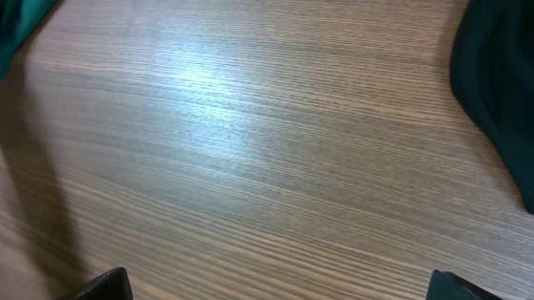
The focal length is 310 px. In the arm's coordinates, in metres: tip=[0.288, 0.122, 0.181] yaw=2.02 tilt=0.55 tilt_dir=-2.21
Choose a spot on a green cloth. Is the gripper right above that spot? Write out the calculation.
Green cloth: pixel (523, 47)
Spot straight below the gripper: (344, 221)
Gap right in the image ~ 0.125 m
Gap up in the image ~ 0.126 m
Image right, in the arm's axes = (cos(yaw), sin(yaw)) = (cos(2.02), sin(2.02)) = (-0.434, 0.901)
Image up, in the arm's axes = (-sin(yaw), cos(yaw)) = (-0.901, -0.434)
Move = gap right * image right + gap up * image up = 0.125 * (-0.434, 0.901) + 0.126 * (-0.901, -0.434) = (-0.168, 0.058) m
Goal = tip + move = (0.288, 0.122) + (-0.168, 0.058) = (0.120, 0.180) m
Distance to move = sqrt((-0.168)**2 + 0.058**2) = 0.178 m
Lined up (within 0.02 m)? 0.178 >= 0.02, so no
